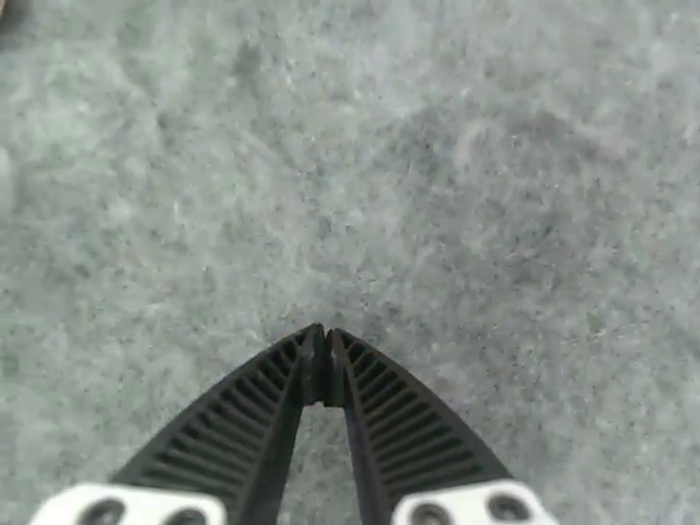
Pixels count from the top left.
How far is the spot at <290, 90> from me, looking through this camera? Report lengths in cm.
That's 13.4 cm.

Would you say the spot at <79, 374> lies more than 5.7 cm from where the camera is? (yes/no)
yes

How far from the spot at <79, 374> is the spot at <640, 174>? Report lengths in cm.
Roughly 16.7 cm in a straight line.

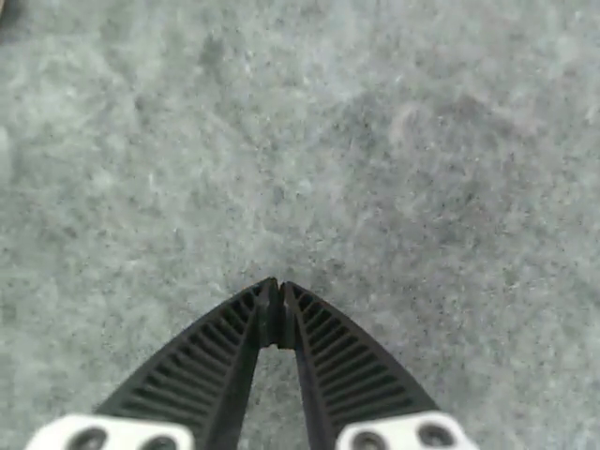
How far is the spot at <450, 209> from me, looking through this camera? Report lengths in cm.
That's 14.5 cm.

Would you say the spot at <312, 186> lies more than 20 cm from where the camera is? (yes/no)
no

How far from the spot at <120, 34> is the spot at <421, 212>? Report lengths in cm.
Roughly 11.0 cm in a straight line.

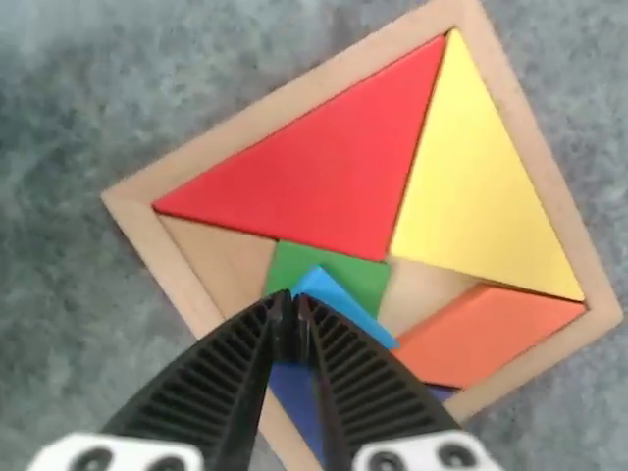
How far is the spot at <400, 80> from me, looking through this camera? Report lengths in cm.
That's 12.8 cm.

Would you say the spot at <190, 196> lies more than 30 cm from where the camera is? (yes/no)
no

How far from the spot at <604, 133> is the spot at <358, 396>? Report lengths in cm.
Roughly 12.0 cm in a straight line.

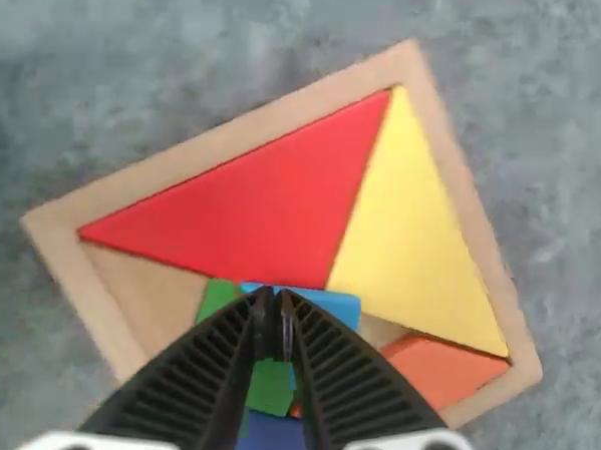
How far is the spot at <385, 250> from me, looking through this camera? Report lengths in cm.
That's 14.1 cm.

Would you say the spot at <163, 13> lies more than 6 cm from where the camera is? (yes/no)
yes

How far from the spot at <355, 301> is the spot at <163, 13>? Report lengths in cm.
Roughly 9.8 cm in a straight line.

